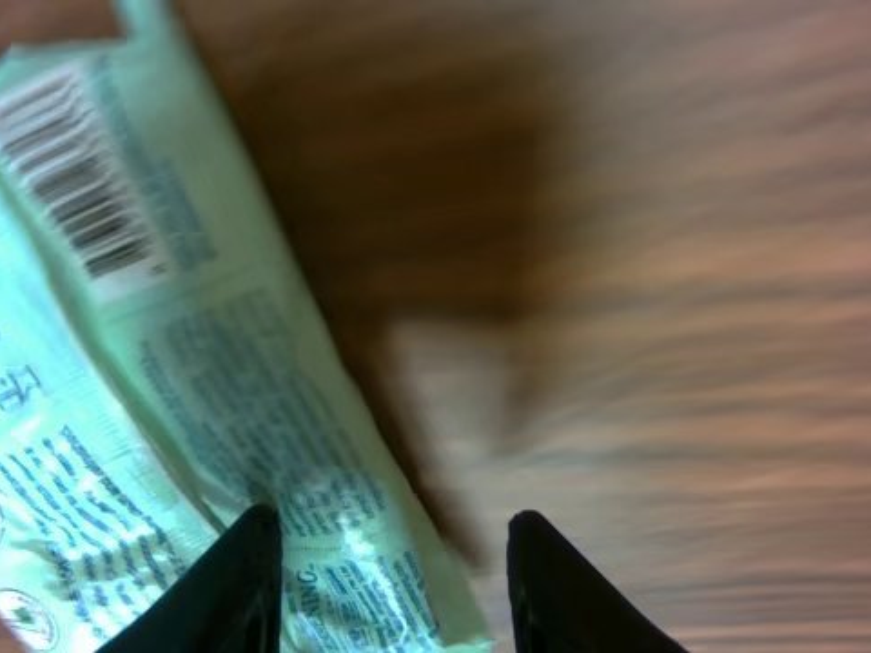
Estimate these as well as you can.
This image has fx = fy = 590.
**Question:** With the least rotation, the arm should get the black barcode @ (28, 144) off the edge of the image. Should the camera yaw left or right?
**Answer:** right

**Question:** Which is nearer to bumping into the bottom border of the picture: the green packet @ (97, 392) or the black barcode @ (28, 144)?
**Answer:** the green packet

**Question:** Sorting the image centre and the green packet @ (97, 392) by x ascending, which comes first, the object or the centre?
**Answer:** the object

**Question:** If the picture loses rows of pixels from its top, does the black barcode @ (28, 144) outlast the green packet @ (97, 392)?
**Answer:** no

